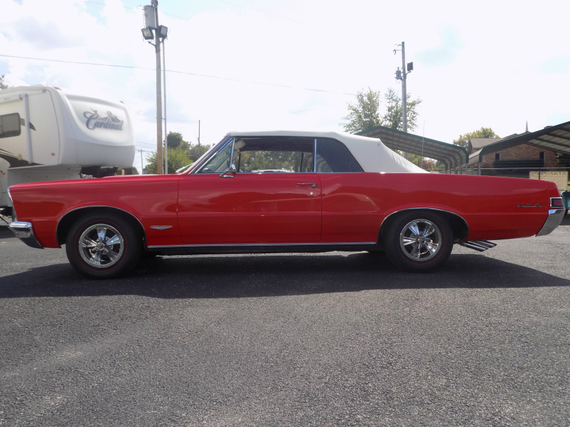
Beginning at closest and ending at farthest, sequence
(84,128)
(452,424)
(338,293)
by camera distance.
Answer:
(452,424)
(338,293)
(84,128)

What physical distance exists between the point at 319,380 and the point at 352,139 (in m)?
3.38

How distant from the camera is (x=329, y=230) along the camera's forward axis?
5.04 m

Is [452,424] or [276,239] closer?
[452,424]

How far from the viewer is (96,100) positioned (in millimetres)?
11179

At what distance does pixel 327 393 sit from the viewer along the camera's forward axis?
2.32 meters

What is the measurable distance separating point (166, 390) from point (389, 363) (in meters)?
1.23

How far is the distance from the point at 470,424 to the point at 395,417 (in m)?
0.32

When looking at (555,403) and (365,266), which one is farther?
(365,266)

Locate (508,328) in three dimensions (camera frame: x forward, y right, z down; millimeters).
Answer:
(3239, 1558, 800)

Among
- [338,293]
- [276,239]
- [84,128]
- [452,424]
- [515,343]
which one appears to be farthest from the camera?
[84,128]

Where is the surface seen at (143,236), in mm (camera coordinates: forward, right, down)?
(5112, -1551, 254)

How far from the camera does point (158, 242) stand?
5.03 meters

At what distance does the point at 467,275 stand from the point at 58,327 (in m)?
3.97

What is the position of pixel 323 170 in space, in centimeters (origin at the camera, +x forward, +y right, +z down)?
(518, 42, -47)

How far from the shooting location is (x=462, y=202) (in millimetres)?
5031

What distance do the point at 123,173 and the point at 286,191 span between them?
898cm

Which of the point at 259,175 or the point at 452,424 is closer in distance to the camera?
the point at 452,424

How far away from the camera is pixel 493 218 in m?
5.08

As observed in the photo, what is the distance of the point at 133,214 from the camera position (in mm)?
4939

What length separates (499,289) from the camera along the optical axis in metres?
4.34

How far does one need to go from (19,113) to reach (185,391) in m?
10.5

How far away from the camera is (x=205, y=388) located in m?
2.39
